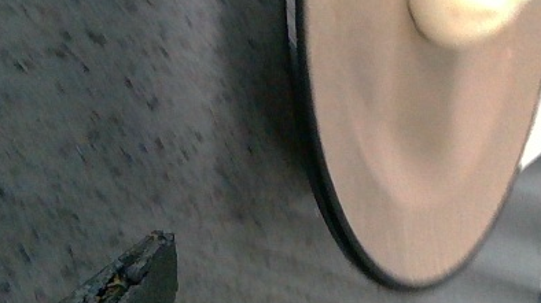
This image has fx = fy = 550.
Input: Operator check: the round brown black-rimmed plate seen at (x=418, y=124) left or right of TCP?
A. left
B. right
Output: B.
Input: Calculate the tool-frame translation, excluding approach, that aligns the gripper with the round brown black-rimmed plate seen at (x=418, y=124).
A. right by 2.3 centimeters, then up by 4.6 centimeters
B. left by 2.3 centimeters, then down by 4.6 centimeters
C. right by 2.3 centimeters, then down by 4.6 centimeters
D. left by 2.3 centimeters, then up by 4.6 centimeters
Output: C.
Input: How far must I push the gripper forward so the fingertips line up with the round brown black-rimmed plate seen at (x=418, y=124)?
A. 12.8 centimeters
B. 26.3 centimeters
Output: A.
